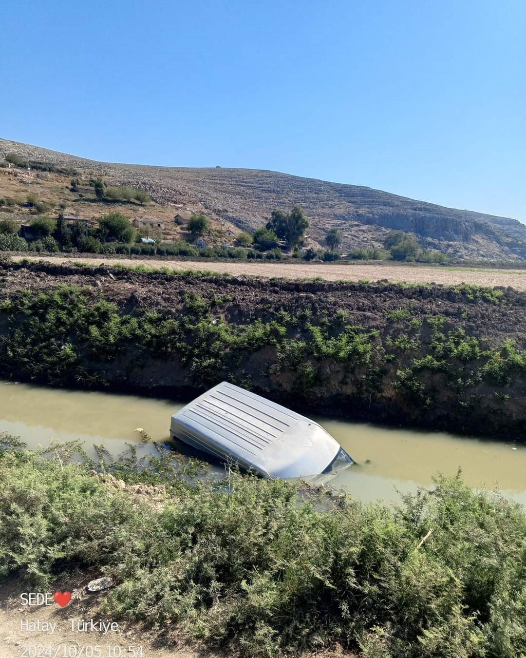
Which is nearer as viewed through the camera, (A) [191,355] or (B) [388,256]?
(A) [191,355]

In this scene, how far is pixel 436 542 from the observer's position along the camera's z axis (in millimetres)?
5266

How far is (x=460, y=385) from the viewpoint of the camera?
1210 centimetres

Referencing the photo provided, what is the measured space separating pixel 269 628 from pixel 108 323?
1362cm

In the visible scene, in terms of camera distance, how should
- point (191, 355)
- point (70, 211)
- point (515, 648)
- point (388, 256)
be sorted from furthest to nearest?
point (388, 256) > point (70, 211) > point (191, 355) > point (515, 648)

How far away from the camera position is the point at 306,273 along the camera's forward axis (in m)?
27.3

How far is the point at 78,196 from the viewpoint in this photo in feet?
206

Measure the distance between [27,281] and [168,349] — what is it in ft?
30.6

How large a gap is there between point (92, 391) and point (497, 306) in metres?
15.0

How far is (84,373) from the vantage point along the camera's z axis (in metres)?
14.8

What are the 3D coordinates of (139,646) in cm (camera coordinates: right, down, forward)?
(-125, 319, 424)

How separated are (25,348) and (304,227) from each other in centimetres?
5217

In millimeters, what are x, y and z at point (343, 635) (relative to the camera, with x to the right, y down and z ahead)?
(831, 3160, 4340)

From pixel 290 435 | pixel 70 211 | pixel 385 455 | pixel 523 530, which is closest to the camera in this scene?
pixel 523 530

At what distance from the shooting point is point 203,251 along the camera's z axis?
40.9m

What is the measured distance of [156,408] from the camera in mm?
13062

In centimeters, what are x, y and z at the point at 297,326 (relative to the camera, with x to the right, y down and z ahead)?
(124, -10, 1494)

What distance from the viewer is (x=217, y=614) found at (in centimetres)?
438

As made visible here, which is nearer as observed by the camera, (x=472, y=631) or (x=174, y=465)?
(x=472, y=631)

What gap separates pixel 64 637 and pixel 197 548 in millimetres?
1547

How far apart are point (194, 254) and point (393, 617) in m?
37.4

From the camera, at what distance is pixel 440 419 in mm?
11930

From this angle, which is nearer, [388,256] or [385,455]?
[385,455]
